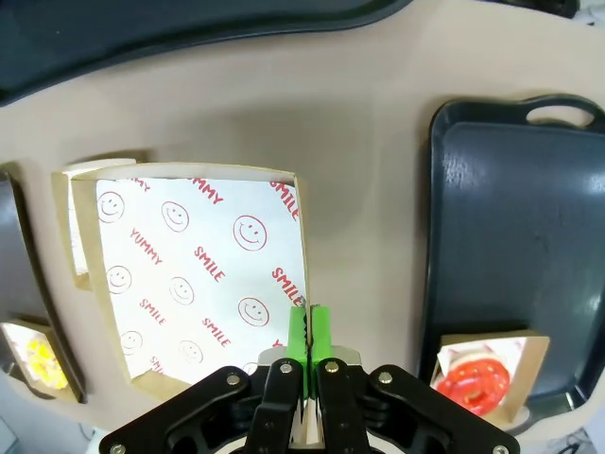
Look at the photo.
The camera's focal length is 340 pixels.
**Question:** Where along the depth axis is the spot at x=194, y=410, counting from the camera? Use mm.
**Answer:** 83 millimeters

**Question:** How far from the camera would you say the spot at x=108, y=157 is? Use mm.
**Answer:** 324 millimeters

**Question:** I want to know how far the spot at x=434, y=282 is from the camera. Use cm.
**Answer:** 32 centimeters

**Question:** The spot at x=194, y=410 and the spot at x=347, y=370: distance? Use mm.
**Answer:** 47 millimeters

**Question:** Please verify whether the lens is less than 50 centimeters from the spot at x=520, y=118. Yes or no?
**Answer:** yes

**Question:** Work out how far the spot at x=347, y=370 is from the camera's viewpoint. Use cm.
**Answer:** 10 centimeters

